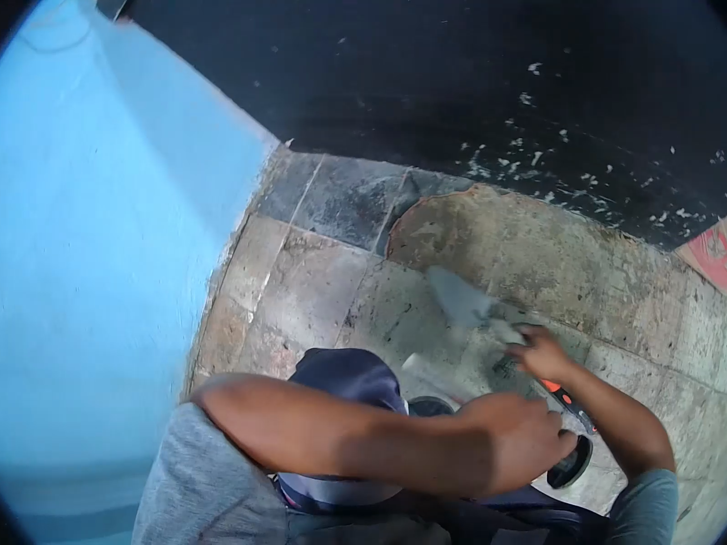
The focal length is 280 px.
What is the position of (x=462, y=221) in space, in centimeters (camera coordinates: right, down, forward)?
(24.9, -12.8, 66.9)

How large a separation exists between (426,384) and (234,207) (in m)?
0.901

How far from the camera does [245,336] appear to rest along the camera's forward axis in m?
0.858

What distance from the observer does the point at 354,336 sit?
0.712m

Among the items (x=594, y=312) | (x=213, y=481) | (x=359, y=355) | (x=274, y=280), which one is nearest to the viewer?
(x=213, y=481)

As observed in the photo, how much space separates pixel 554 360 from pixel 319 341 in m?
0.582

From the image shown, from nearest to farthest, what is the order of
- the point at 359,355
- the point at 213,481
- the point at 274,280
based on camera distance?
the point at 213,481 → the point at 359,355 → the point at 274,280

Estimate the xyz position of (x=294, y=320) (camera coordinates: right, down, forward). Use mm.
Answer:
(-202, 138, 795)

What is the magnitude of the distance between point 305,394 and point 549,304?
59.2 cm

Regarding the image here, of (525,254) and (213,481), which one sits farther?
(525,254)

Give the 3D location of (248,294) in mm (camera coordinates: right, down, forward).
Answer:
(-388, 73, 888)

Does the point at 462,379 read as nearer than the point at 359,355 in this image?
No

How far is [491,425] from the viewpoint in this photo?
0.537 feet

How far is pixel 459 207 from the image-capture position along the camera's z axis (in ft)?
2.222

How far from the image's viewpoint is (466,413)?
0.590ft

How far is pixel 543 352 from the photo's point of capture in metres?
0.369

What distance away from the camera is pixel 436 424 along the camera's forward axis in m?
0.170

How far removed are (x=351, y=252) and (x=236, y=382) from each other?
0.569 metres

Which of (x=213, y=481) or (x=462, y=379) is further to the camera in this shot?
(x=462, y=379)

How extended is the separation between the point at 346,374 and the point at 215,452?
167 mm

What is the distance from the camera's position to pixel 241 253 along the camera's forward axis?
0.942 m

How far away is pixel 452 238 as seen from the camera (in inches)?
26.37

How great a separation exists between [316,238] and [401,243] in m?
0.265
